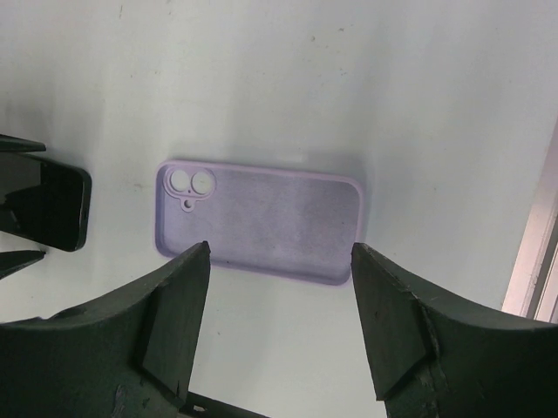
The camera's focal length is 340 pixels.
### How far does the spot at 385,51 sit from the empty purple phone case at 262,222?
Options: 137 millimeters | 74 millimeters
137 millimeters

### Could you work out the distance between the spot at 280,386 and the spot at 380,289?
Options: 123 millimeters | 195 millimeters
195 millimeters

### the depth at the spot at 374,202?
Options: 64 millimeters | 227 millimeters | 426 millimeters | 121 millimeters
227 millimeters

